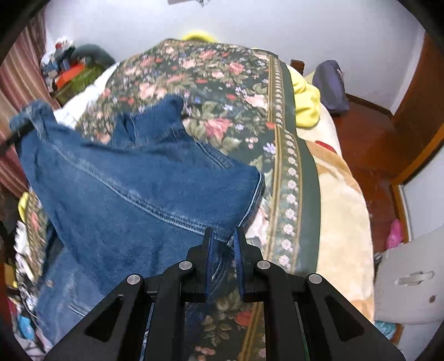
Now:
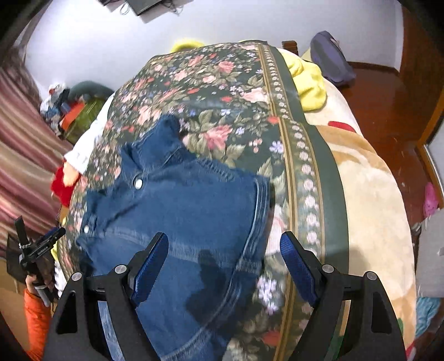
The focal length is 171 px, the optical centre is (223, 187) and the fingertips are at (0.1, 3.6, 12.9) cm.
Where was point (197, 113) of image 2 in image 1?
[201, 101]
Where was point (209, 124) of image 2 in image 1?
[211, 115]
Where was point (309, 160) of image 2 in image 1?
[295, 165]
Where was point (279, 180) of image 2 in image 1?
[266, 175]
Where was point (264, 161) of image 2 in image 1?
[256, 157]
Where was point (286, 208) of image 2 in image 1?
[269, 200]
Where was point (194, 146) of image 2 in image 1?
[192, 130]
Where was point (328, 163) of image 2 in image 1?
[311, 171]
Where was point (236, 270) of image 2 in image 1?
[226, 246]
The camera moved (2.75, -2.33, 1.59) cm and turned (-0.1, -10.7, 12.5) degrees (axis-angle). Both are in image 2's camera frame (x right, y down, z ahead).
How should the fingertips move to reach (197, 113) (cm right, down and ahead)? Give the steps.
Same point in image 1: (201, 101)
Lens distortion: too large to triangulate
Depth ≈ 29.3 cm
Right of the camera ≈ -4.9 cm
Down from the camera ≈ -13.7 cm
Offset = (right, down, depth) - fingertips = (-4.9, -13.7, 29.3) - (0.1, 3.6, 12.9) = (-5.0, -17.3, 16.4) cm
Would closing now pinch that exact spot? no
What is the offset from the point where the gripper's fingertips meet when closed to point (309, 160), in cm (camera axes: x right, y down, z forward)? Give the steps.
Same point in image 1: (295, 165)
Lens distortion: too large to triangulate
Depth ≈ 17.7 cm
Right of the camera ≈ 9.8 cm
Down from the camera ≈ -3.1 cm
Offset = (right, down, depth) - fingertips = (9.8, -3.1, 17.7) - (0.1, 3.6, 12.9) = (9.7, -6.7, 4.8) cm
Would closing now pinch that exact spot? no
